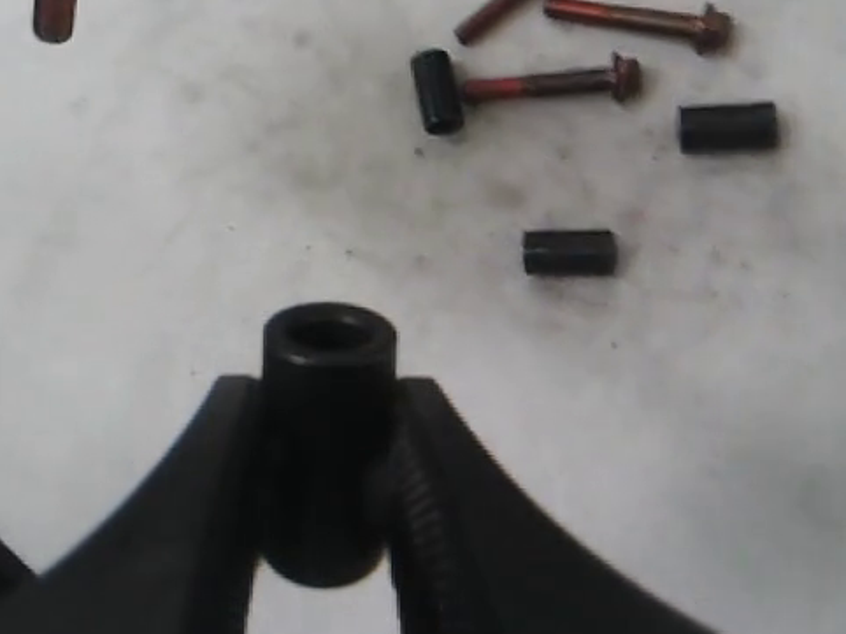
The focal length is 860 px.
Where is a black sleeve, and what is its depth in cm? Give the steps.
Location: (325, 441)
Edges: (329, 302), (329, 587)
Span in the image = 587 - 302 = 285 px
True span: about 3.6 cm
Depth = focal length * true span / span in the image = 860 * 3.6 / 285 = 10.9 cm
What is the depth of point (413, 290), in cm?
37.2
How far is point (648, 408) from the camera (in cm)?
32.7
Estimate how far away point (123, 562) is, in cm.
7.3
